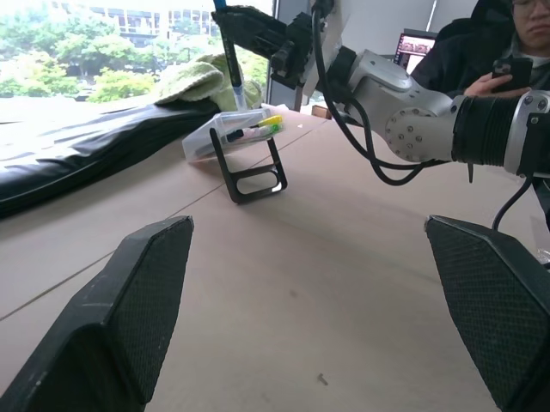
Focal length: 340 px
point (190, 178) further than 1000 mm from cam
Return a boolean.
False

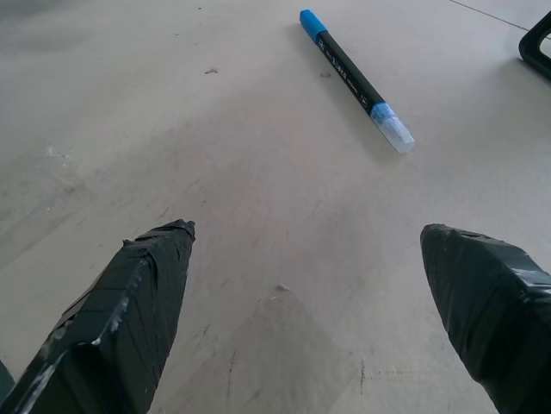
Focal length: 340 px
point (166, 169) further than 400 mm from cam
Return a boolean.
False

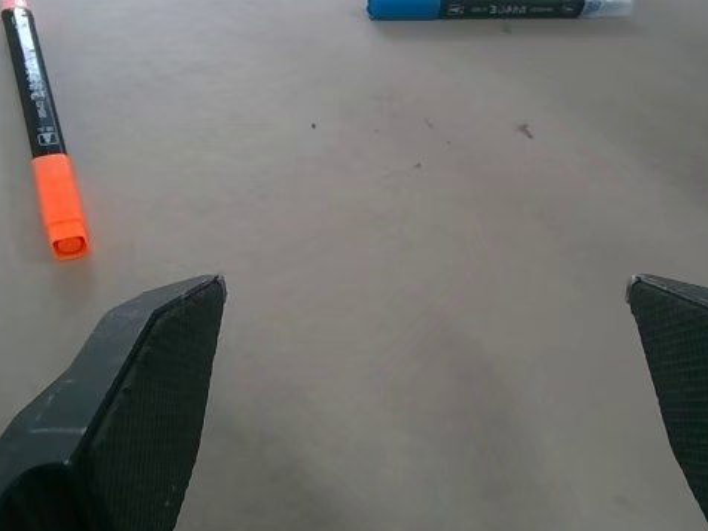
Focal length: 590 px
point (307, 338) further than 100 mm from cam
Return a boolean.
True

